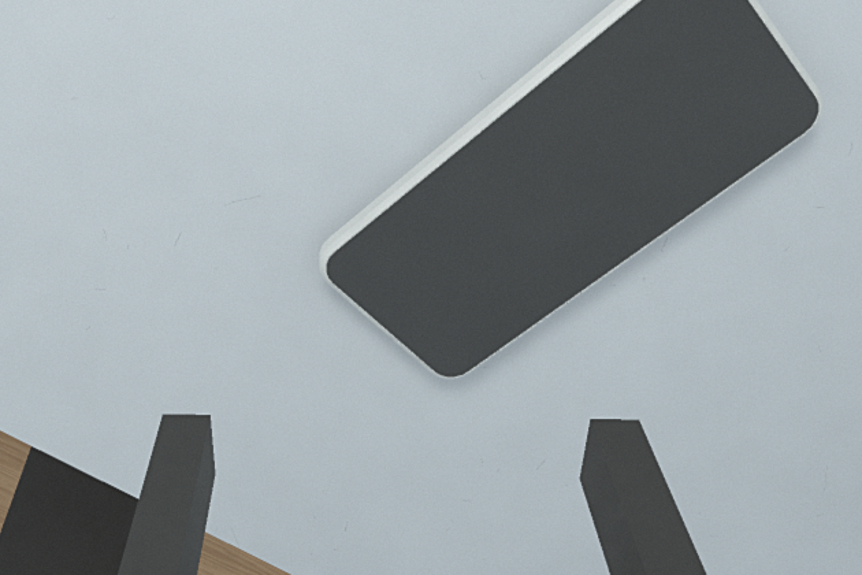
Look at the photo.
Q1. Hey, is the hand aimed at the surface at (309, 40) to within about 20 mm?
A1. No.

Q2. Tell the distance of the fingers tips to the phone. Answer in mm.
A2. 132 mm.

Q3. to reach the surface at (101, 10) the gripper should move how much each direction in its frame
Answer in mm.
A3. Left: 77 mm, up: 47 mm, forward: 119 mm.

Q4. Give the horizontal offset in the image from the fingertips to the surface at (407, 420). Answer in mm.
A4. Right: 14 mm.

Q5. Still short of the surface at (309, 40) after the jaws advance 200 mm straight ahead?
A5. No.

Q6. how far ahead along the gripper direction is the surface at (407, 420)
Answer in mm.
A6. 129 mm.

